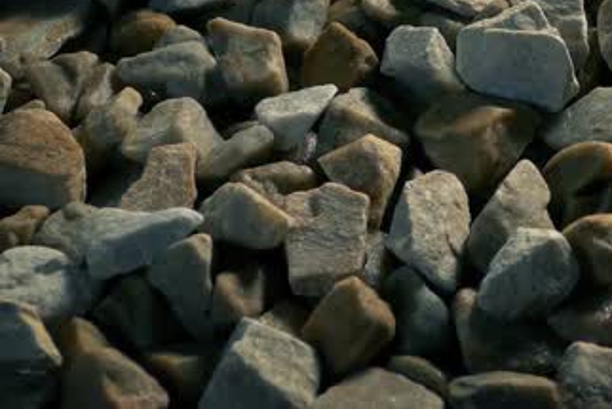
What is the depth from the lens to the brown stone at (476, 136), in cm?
69.1
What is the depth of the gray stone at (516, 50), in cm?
69.8
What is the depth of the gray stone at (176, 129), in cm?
69.8
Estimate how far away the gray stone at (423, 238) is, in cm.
66.9
